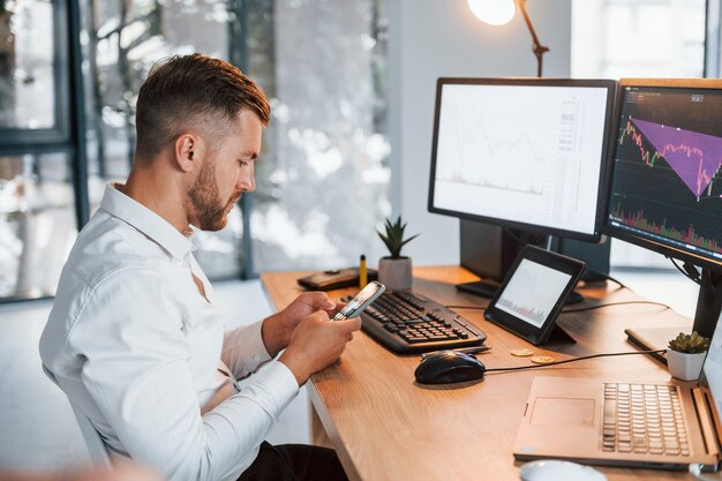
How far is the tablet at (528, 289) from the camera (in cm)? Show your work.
Edge pixels: (554, 252), (513, 334)
Physical size parallel to the image plane ≈ 18.2 cm
Apparent size = √((554 − 513)² + (334 − 252)²) = 92 px
Focal length ≈ 900 px
Distance = focal length × physical size ÷ apparent size = 900 × 18.2 ÷ 92 = 178.0 cm
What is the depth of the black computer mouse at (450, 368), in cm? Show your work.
Edge pixels: (413, 373), (485, 366)
Physical size parallel to the image plane ≈ 11.7 cm
Apparent size = √((485 − 413)² + (373 − 366)²) = 72 px
Distance = focal length × physical size ÷ apparent size = 900 × 11.7 ÷ 72 = 146.2 cm
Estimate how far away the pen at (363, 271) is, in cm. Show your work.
Edge pixels: (362, 253), (362, 288)
Physical size parallel to the image plane ≈ 8.6 cm
Apparent size = 288 − 253 = 35 px
Distance = focal length × physical size ÷ apparent size = 900 × 8.6 ÷ 35 = 221.1 cm
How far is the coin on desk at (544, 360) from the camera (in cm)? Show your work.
Edge pixels: (530, 360), (554, 359)
Physical size parallel to the image plane ≈ 4.2 cm
Apparent size = √((554 − 530)² + (360 − 359)²) = 24 px
Distance = focal length × physical size ÷ apparent size = 900 × 4.2 ÷ 24 = 157.5 cm
